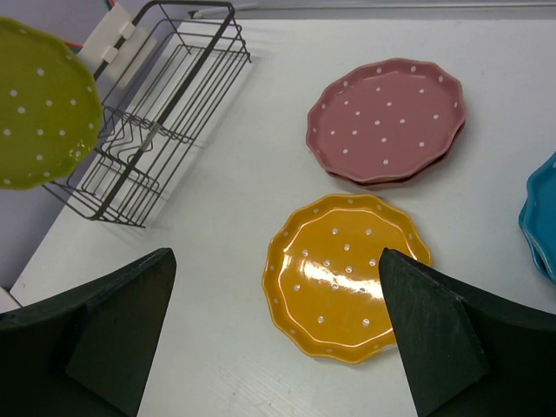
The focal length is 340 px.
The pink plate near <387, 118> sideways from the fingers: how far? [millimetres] 144 millimeters right
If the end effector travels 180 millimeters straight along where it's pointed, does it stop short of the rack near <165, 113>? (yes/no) yes
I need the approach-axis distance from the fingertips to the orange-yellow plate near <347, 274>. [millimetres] about 120 millimeters
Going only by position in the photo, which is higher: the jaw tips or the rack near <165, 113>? the rack near <165, 113>
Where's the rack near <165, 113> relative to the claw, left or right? left
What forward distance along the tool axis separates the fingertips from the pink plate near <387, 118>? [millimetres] about 299 millimeters
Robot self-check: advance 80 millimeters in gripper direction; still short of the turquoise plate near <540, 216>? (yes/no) yes
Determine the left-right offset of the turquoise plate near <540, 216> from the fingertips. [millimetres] 246 millimeters right
